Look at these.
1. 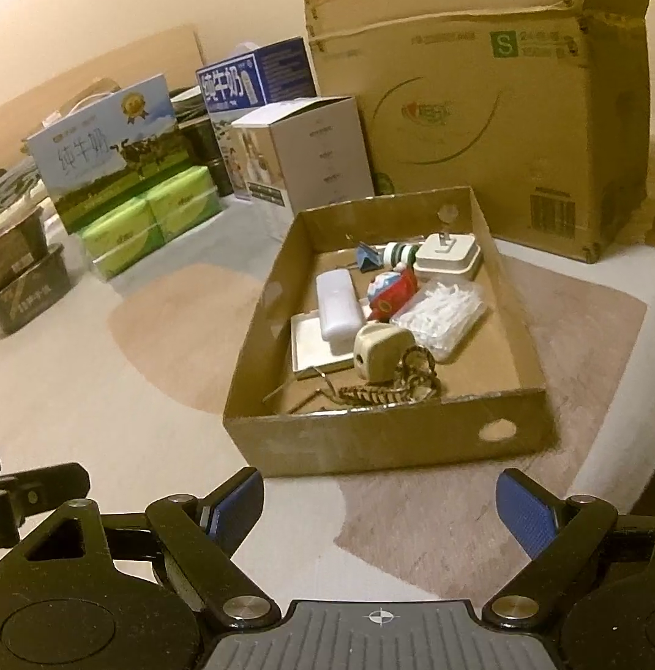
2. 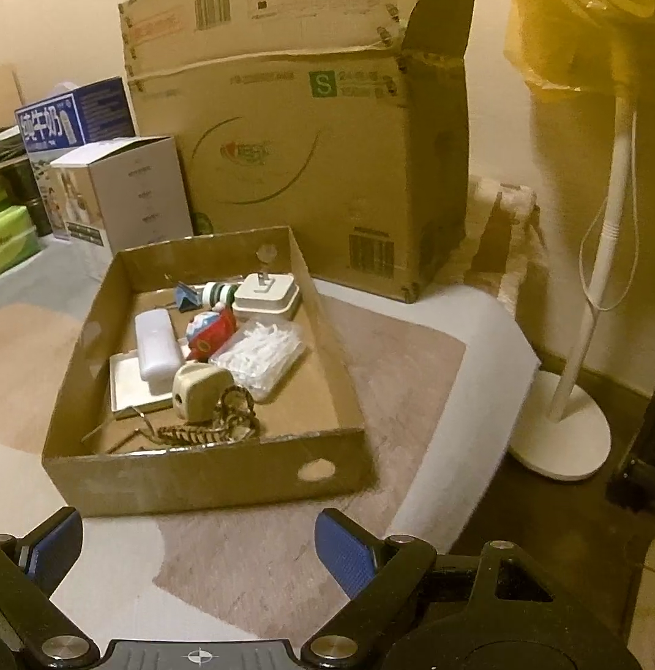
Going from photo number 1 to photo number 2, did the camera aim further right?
yes
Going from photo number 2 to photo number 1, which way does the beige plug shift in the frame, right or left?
right
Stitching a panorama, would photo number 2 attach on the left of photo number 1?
no
